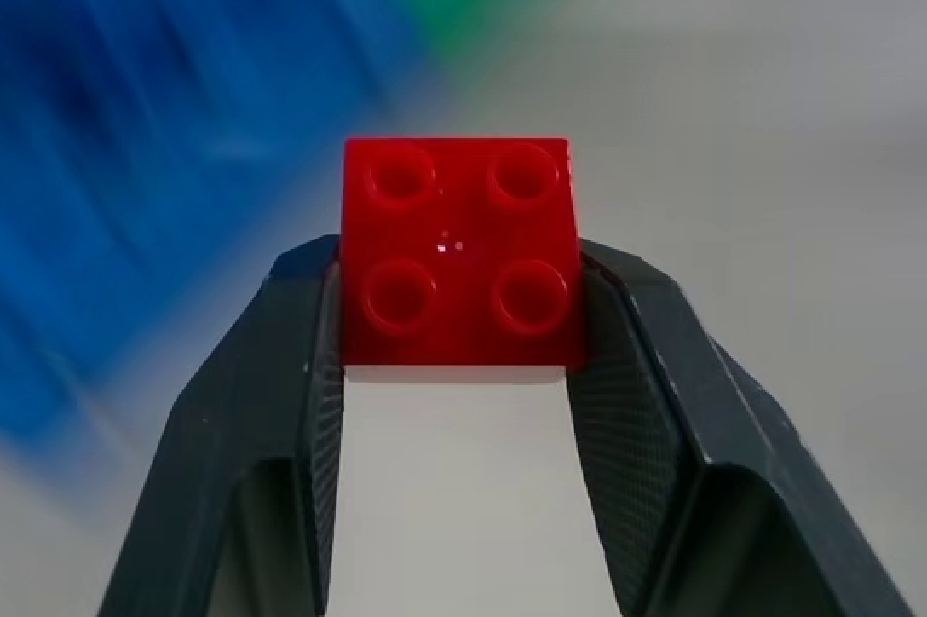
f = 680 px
Question: Width of the red block at (459, 236) greater than 3in?
Answer: No

Question: Distance of the red block at (459, 236) from the lens? Roughly is fine.
Answer: 4in

